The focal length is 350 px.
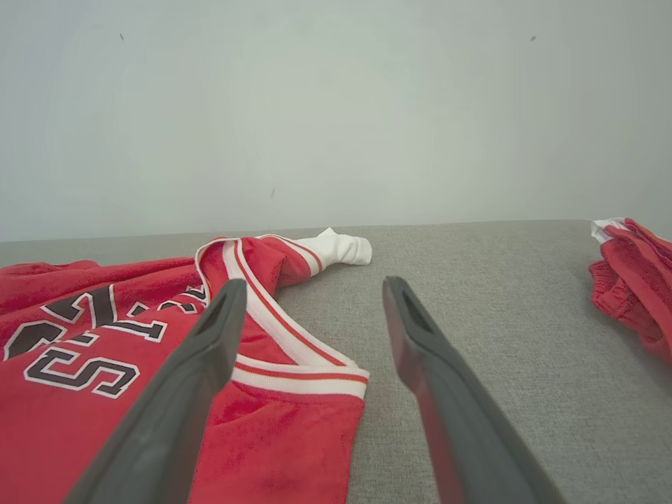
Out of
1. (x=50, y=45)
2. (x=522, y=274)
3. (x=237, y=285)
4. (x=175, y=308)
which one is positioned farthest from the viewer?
(x=50, y=45)

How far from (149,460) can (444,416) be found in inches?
2.22

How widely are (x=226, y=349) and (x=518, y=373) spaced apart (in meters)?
0.202

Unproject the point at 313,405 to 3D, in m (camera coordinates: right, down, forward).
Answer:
(-0.013, 0.090, 0.193)

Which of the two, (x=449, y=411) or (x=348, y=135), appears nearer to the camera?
(x=449, y=411)

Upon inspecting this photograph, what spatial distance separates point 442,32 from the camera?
489 millimetres

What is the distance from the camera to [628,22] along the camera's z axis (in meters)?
0.466

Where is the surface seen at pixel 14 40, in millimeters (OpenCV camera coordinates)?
(-494, -327, 511)

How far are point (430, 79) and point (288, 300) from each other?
40.5cm

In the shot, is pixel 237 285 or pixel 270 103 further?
pixel 270 103

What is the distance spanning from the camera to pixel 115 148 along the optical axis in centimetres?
57.3

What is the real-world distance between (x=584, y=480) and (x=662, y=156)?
23.47 inches

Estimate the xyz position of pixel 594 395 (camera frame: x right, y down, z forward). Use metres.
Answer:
(0.158, 0.087, 0.201)

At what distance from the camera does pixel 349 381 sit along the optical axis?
20.0 centimetres

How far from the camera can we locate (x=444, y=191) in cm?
57.8

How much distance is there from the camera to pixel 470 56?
1.634 feet

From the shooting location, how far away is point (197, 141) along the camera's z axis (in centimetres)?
56.3

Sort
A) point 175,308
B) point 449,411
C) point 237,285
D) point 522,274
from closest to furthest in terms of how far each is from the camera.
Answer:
point 449,411 < point 237,285 < point 175,308 < point 522,274

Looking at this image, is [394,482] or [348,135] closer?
[394,482]

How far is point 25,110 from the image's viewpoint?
1.810ft

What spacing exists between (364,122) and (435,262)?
0.969 ft

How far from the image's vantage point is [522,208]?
0.582 meters

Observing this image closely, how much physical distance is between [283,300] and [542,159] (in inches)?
19.08
